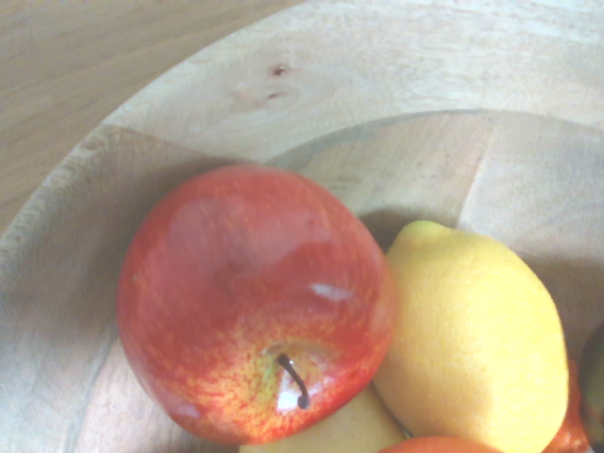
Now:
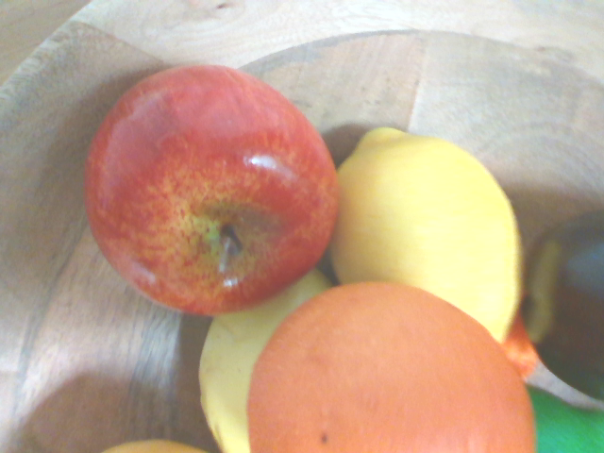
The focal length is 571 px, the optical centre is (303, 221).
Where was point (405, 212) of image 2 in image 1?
[478, 325]
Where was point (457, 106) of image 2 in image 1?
[522, 182]
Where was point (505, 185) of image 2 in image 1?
[568, 260]
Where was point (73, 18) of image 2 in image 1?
[107, 121]
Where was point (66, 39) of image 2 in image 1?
[101, 146]
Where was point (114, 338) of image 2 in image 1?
[154, 429]
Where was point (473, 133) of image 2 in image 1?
[537, 208]
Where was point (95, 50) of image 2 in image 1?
[133, 153]
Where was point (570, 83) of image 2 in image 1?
out of view
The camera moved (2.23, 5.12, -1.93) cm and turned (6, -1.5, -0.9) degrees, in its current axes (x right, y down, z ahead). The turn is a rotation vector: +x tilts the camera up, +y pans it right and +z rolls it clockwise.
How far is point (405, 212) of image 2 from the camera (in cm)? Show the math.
Match in image 1: (478, 325)
Lens distortion: small
With the camera's turn undone = (478, 325) rotated by (-6, 1.5, 0.9) degrees = (497, 392)
Disparity in y = 392 - 212 = 180 px
Pixels from centre = 392 - 221 = 171 px
Depth = (focal length · move down - pixels from centre · move ahead) / disparity = (571 · 5.12 - 171 · (-1.93)) / 180 = (2923.52 - (-330.03)) / 180 = 3253.55 / 180 = 18.1 cm
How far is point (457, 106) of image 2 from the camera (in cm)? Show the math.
Match in image 1: (522, 182)
Lens distortion: small
With the camera's turn undone = (522, 182) rotated by (-6, 1.5, 0.9) degrees = (539, 245)
Disparity in y = 245 - 106 = 139 px
Pixels from centre = 245 - 221 = 24 px
Depth = (focal length · move down - pixels from centre · move ahead) / disparity = (571 · 5.12 - 24 · (-1.93)) / 139 = (2923.52 - (-46.32)) / 139 = 2969.84 / 139 = 21.4 cm
